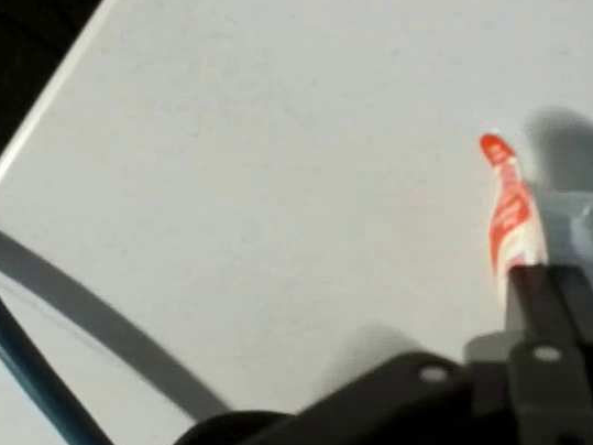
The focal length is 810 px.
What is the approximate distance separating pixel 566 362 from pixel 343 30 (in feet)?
0.331

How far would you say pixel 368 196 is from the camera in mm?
202

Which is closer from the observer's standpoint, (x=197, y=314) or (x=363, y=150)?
(x=363, y=150)

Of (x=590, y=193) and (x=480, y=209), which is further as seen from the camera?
(x=480, y=209)

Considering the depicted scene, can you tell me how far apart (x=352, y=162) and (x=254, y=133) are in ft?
0.082

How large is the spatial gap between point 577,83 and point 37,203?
0.454 ft

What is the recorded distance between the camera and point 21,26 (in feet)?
3.712

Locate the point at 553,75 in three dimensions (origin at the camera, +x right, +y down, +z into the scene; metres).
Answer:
(0.061, -0.035, 0.185)

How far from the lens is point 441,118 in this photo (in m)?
0.192

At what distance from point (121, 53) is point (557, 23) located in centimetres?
10.3

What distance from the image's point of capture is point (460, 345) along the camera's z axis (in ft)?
0.694

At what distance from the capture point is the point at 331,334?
21.6 cm

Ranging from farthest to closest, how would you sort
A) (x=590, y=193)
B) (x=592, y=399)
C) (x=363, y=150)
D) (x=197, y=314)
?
1. (x=197, y=314)
2. (x=363, y=150)
3. (x=590, y=193)
4. (x=592, y=399)

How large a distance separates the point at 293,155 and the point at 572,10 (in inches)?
2.94

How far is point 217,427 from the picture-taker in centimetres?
18.9

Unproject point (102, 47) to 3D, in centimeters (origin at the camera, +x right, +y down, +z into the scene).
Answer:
(-4.5, -4.2, 20.1)

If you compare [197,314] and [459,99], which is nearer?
[459,99]

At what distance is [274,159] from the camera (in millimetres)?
203

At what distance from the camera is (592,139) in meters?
0.188

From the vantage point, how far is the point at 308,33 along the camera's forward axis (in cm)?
19.1

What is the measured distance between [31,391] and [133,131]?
0.070m

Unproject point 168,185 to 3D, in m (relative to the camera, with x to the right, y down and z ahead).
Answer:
(-0.032, -0.009, 0.210)

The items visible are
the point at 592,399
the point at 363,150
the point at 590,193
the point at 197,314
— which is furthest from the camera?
the point at 197,314
